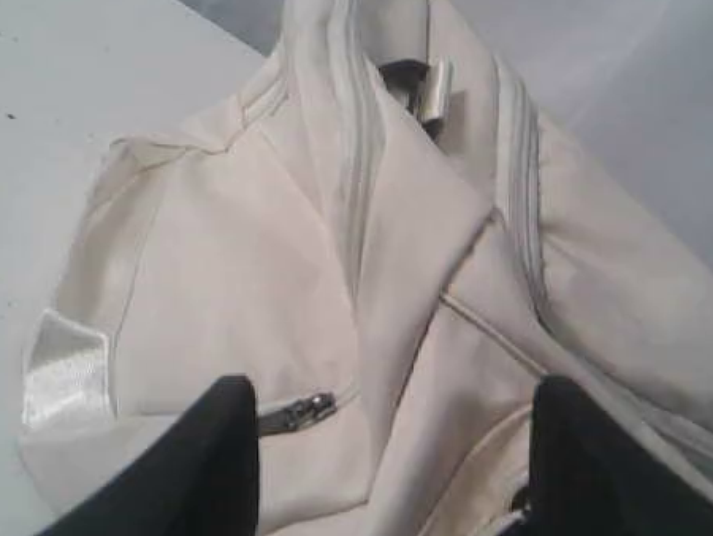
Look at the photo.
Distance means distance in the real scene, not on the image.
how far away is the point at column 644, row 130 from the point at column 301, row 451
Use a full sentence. Measured point to point, the point at column 301, row 451 and the point at column 644, row 130 are 24.8 inches apart.
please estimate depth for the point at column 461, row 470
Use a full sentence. The camera depth at the point at column 461, row 470 is 9.0 inches.
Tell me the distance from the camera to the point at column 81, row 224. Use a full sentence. The point at column 81, row 224 lies at roughly 14.0 inches from the camera.
